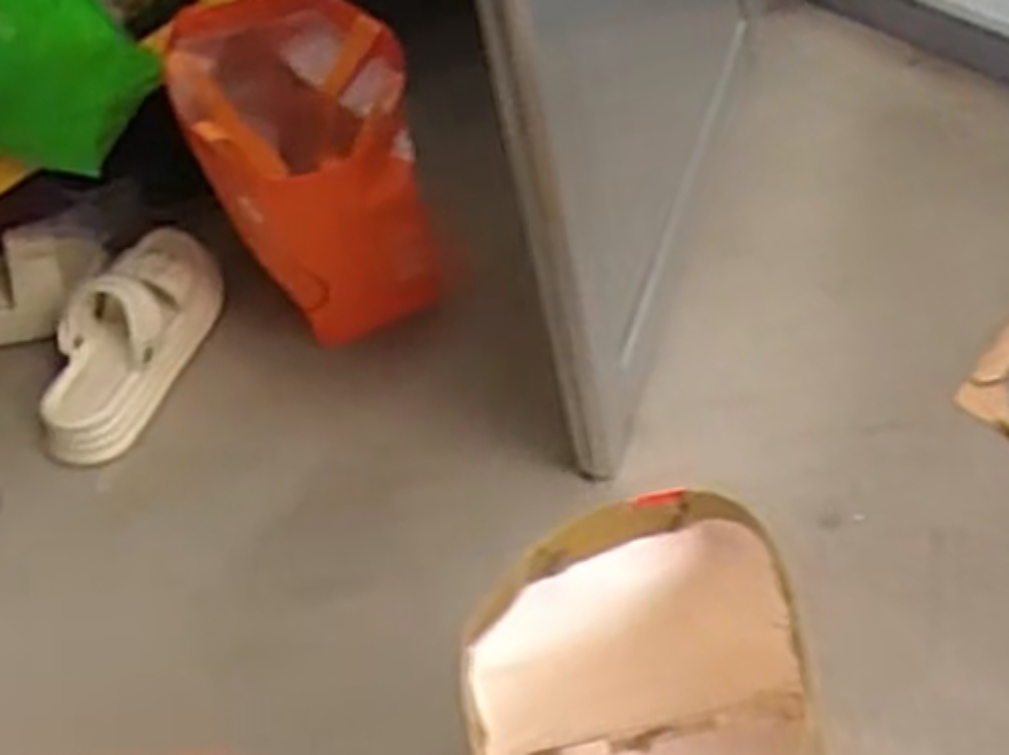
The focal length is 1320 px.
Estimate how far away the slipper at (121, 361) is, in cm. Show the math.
Edges: (192, 236), (48, 452)
Actual span across the line of sight ≈ 24.7 cm
Span in pixels = √((192 - 48)² + (452 - 236)²) = 260 px
Depth = focal length × actual span / span in pixels = 1320 × 24.7 / 260 = 125.4 cm
